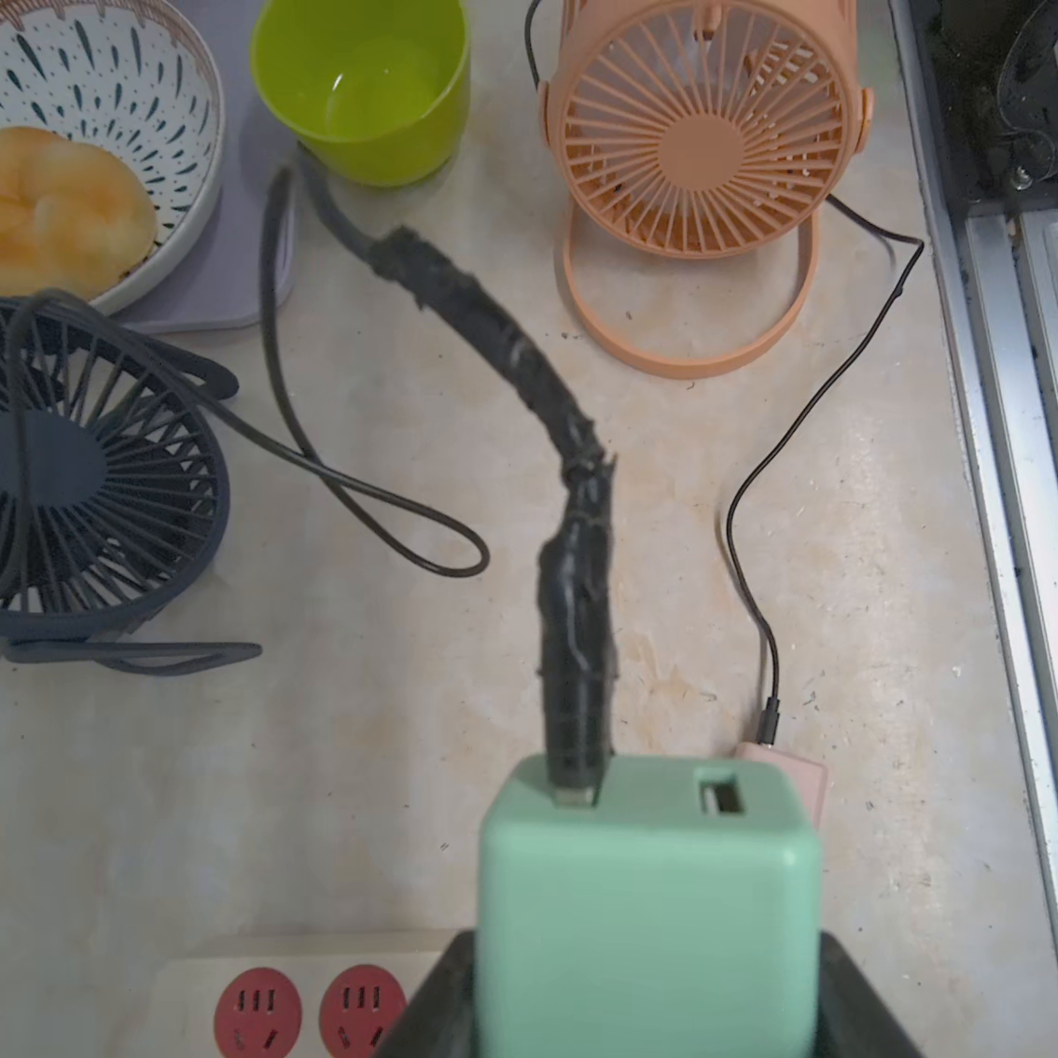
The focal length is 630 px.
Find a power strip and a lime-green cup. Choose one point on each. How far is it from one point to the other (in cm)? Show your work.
Power strip: pixel (313, 962), depth ~ 26.6 cm
Lime-green cup: pixel (363, 67), depth ~ 35.4 cm
Difference across the image ~ 42.4 cm
Depth difference = 35.4 - 26.6 = 8.8 cm
Total distance = sqrt(difference across the image**2 + depth difference**2) = sqrt(42.4**2 + 8.8**2) = 43.3 cm
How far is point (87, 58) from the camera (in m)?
0.351
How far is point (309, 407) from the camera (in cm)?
33.2
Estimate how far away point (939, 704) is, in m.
0.297
